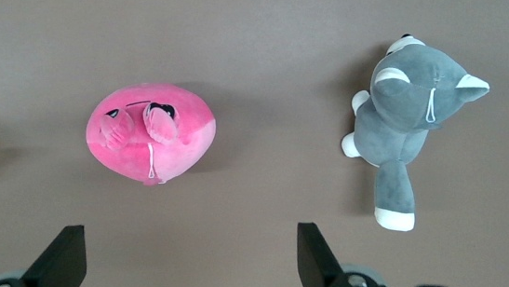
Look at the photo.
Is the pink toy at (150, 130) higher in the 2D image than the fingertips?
yes

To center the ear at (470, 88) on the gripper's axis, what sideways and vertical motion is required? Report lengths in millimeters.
331 right / 40 up

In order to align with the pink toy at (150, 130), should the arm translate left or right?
left

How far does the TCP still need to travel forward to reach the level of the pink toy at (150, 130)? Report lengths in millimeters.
273

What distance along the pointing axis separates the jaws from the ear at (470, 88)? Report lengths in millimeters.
284

